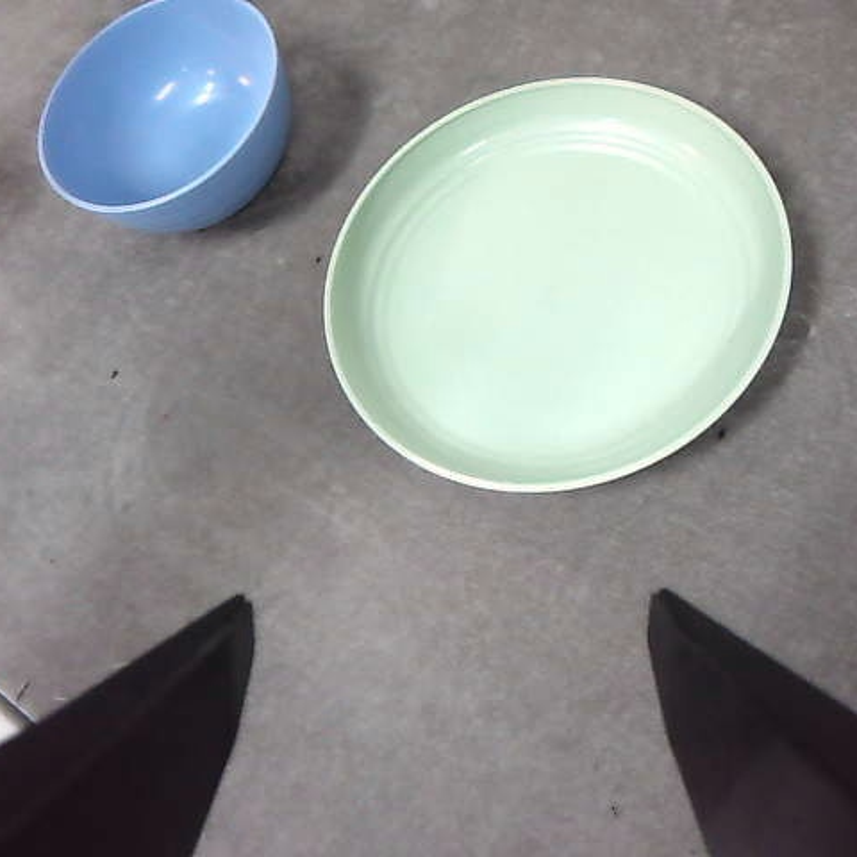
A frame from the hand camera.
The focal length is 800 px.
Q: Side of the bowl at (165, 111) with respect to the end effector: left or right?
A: Left, that's it.
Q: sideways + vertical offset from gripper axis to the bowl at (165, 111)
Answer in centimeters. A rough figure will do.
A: It's 16 cm left and 7 cm up in the gripper's frame.
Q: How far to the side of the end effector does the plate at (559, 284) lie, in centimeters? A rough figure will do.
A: It comes to 5 cm right.
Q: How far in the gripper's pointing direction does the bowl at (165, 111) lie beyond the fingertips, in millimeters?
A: Around 391 mm to go.
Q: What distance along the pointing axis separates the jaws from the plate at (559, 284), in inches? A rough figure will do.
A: That'd be 10 in.
